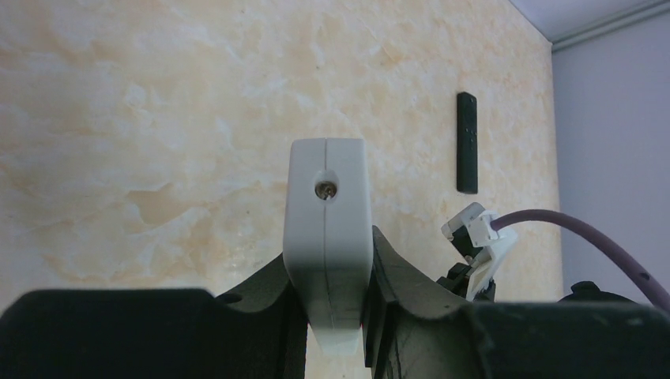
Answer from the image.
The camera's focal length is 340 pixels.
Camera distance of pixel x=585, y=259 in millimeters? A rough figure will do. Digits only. 724
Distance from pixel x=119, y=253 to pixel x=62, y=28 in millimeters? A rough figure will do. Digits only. 151
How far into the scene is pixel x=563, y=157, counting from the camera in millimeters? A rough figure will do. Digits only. 763
